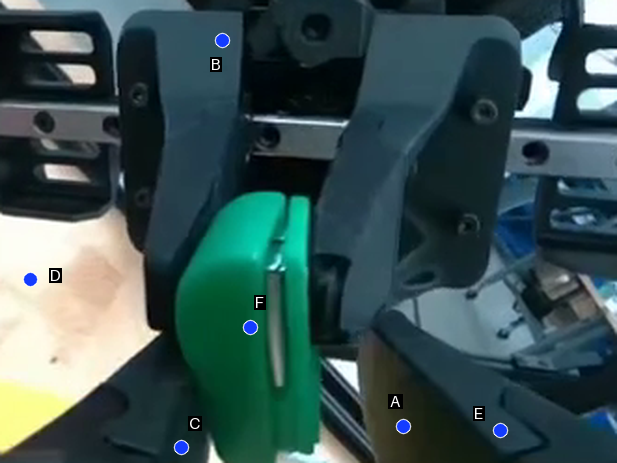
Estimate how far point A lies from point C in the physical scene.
My estimate is 3.2 centimetres.
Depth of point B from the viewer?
Estimated at 12.4 centimetres.
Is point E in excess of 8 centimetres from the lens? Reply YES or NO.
NO
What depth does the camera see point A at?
Roughly 8.8 centimetres from the viewpoint.
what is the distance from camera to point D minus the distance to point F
The gap is 34.3 centimetres.
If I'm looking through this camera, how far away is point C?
I'd say 7.2 centimetres.
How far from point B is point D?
About 35.2 centimetres.
